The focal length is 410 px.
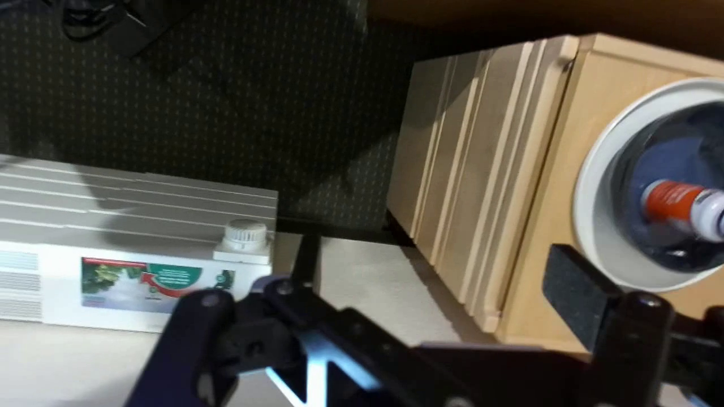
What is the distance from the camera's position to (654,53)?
46.1 cm

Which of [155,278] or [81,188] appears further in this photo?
[81,188]

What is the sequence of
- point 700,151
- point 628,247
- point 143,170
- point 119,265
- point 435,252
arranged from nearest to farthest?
point 700,151
point 628,247
point 119,265
point 435,252
point 143,170

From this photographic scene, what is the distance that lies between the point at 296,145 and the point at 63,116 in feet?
1.976

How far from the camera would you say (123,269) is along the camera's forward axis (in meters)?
0.580

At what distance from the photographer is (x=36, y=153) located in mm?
1103

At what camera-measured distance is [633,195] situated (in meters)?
0.488

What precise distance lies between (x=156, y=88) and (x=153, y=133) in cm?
11.9

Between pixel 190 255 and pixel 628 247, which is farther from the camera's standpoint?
pixel 190 255

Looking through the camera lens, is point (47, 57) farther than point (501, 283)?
Yes

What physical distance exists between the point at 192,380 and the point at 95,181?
3.080 ft

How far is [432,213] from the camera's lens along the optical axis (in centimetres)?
83.4

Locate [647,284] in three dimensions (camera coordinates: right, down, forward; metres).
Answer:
(0.375, 0.103, 0.544)

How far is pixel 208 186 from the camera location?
97.3 cm

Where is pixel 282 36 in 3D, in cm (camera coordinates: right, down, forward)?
(-20.9, -44.8, 109.7)

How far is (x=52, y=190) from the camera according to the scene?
2.530 feet

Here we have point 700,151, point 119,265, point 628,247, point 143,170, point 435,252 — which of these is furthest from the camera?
point 143,170

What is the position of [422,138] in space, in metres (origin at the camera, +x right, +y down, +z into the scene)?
(0.141, -0.155, 0.960)

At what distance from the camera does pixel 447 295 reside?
2.995 feet

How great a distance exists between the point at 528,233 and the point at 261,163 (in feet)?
2.762

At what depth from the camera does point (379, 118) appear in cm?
119.0

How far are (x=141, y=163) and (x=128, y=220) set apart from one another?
530 millimetres

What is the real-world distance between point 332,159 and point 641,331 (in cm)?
113.6
